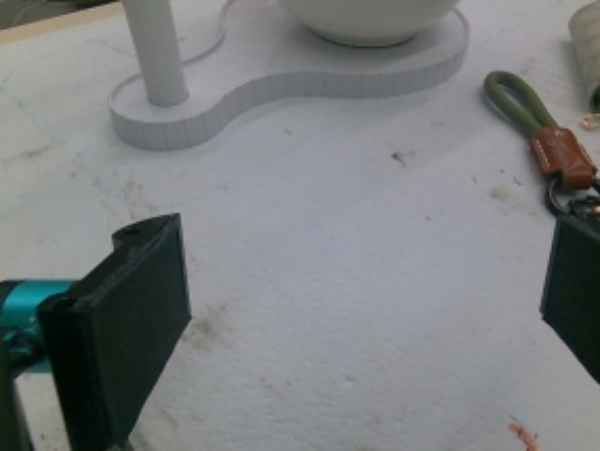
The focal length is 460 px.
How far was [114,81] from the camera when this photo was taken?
0.897 ft

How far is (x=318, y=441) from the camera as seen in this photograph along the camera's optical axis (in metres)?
0.131

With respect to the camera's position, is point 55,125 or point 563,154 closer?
point 563,154

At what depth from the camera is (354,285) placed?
0.170m

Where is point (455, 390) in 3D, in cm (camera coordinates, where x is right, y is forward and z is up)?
(4.9, 14.1, -5.2)

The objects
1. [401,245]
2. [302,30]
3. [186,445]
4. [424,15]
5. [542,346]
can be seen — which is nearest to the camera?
[186,445]

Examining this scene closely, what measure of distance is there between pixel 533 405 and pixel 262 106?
194mm

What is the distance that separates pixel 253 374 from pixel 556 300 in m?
0.092

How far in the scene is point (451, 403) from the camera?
13.8cm

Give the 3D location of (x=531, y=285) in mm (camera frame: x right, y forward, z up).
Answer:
(89, 169, -23)

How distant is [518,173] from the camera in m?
0.216

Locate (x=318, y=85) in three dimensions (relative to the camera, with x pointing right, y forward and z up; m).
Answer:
(0.011, 0.259, 0.079)

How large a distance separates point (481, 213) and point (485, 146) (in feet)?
0.172

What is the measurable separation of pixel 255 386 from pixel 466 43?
0.826 ft

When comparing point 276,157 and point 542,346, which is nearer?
point 542,346

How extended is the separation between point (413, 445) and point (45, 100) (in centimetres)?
25.3

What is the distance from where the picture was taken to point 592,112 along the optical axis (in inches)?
10.11

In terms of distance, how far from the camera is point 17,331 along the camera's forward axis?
76 mm

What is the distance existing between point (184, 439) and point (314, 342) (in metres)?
0.049

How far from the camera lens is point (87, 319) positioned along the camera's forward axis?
0.217ft

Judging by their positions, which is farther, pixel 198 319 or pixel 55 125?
pixel 55 125

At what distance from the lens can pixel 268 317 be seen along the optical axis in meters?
0.161

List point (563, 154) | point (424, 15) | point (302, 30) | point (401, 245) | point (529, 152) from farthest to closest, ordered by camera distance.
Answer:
1. point (302, 30)
2. point (424, 15)
3. point (529, 152)
4. point (563, 154)
5. point (401, 245)
